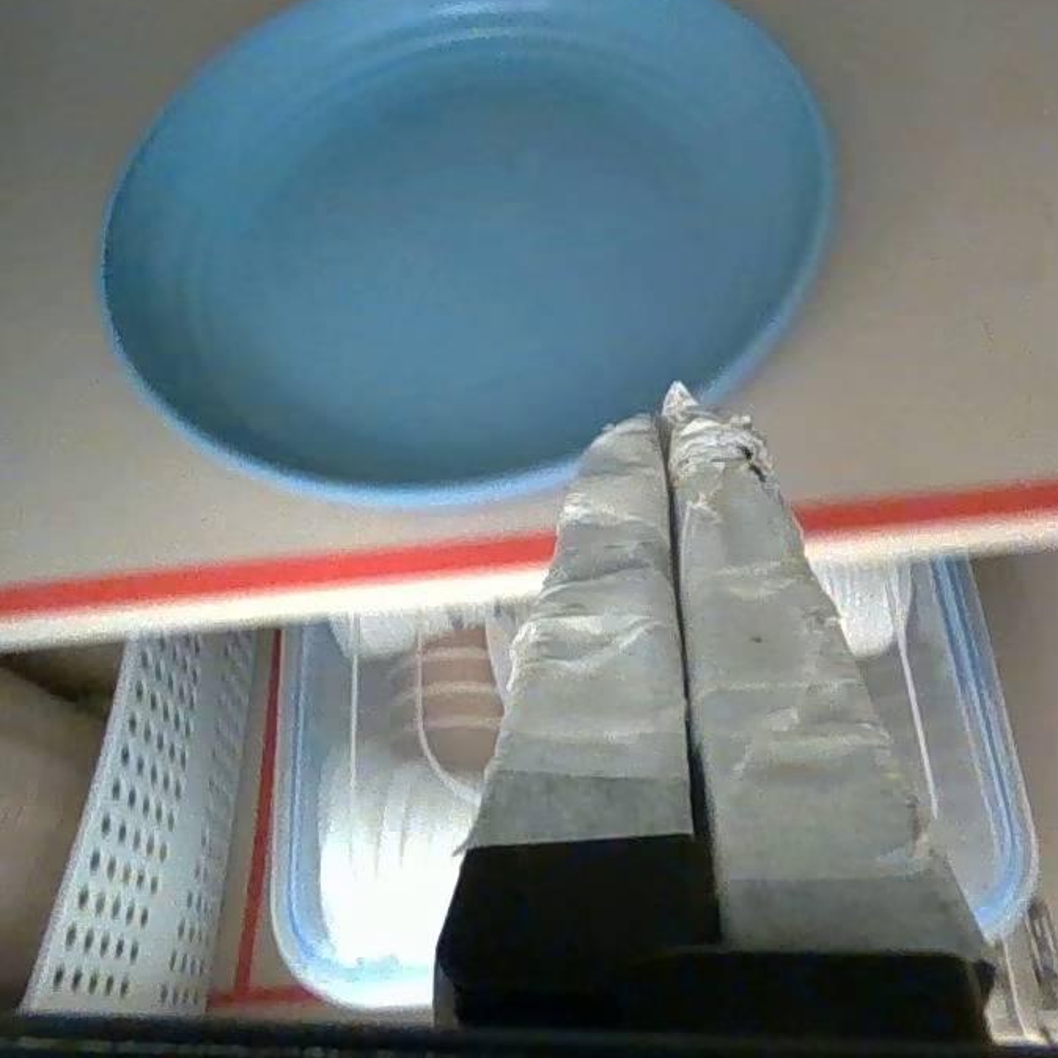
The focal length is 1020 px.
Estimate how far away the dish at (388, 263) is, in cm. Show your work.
True size ≈ 20.1 cm
Opposite edges: (145, 391), (786, 55)
Size in the image = √((786 − 145)² + (391 − 55)²) = 724 px
Depth = focal length × true size ÷ size in the image = 1020 × 20.1 ÷ 724 = 28.3 cm
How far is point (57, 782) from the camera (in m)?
0.474
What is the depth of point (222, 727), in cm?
62.2
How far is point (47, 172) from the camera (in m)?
0.335
